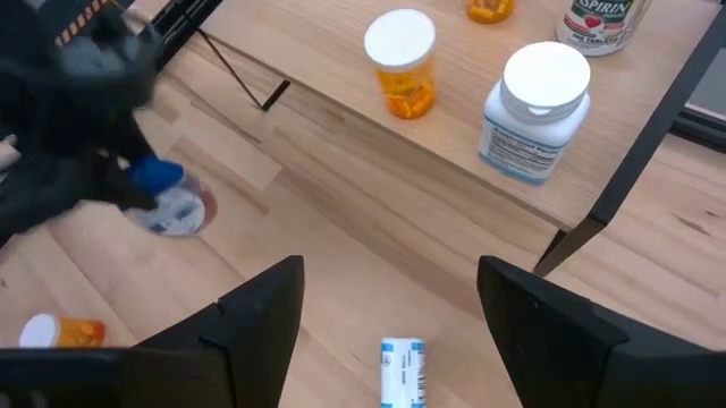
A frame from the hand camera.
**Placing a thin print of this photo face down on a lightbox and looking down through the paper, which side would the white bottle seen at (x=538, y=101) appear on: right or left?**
left

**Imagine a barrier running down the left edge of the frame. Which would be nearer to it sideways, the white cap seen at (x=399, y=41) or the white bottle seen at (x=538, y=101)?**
the white cap

